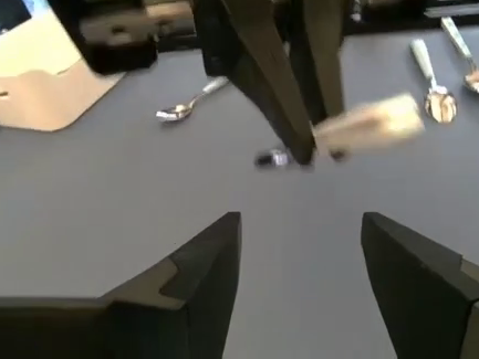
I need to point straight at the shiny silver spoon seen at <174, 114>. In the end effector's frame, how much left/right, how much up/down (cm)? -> Left 11.6 cm and down 3.0 cm
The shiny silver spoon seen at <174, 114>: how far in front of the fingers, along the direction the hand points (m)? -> About 0.301 m
